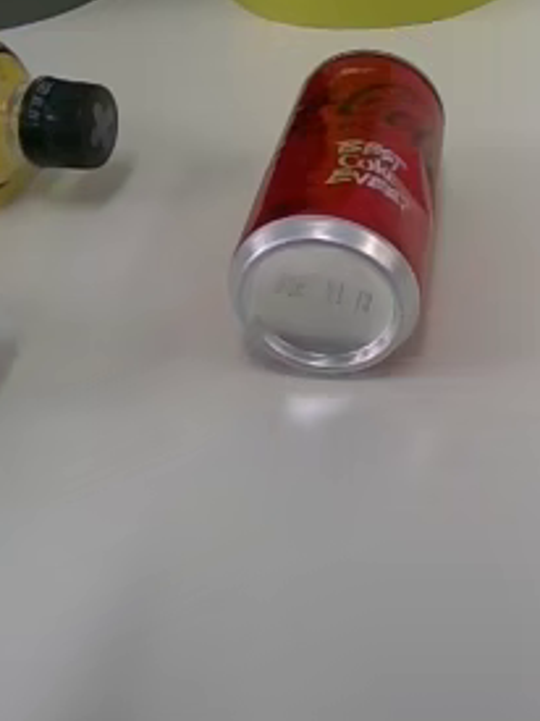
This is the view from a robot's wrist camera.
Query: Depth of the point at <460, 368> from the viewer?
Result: 29.2 cm or so.
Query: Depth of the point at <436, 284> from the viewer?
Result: 32.1 cm or so.
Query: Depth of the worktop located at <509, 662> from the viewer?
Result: 22.5 cm or so.
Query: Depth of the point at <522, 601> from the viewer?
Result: 23.6 cm or so.
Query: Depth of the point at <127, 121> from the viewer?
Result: 42.0 cm or so.
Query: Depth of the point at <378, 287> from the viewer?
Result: 26.7 cm or so.
